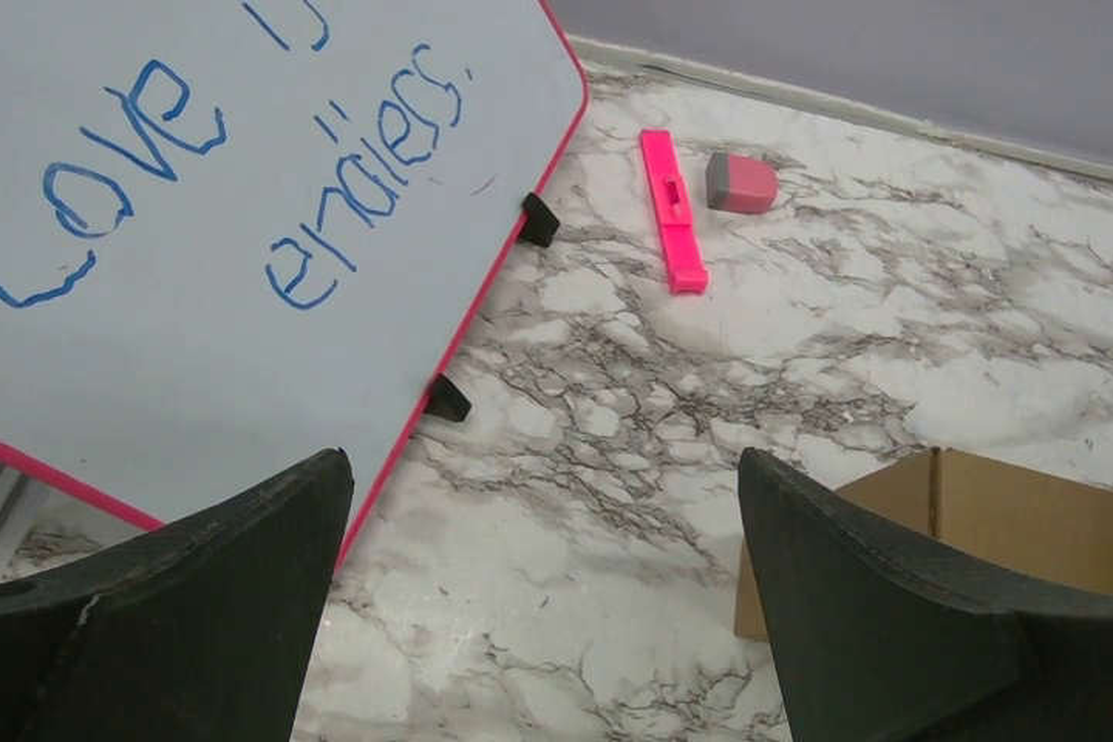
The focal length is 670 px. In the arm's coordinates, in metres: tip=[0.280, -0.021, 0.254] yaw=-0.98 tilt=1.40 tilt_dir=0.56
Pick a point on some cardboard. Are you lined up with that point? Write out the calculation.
Cardboard: pixel (1085, 537)
Where the gripper would land, going straight down: (491, 639)
Error right in the image ≈ 0.196 m
Error up in the image ≈ 0.006 m
Image right, in the arm's axes = (cos(yaw), sin(yaw)) = (cos(-0.98), sin(-0.98)) = (0.557, -0.830)
Image up, in the arm's axes = (-sin(yaw), cos(yaw)) = (0.830, 0.557)
Move = error right * image right + error up * image up = 0.196 * (0.557, -0.830) + 0.006 * (0.830, 0.557) = (0.114, -0.159) m
New position = tip + move = (0.280, -0.021) + (0.114, -0.159) = (0.394, -0.180) m
Length of the move = sqrt(0.114^2 + (-0.159)^2) = 0.196 m
Lined up (within 0.02 m)? 0.196 >= 0.02, so no
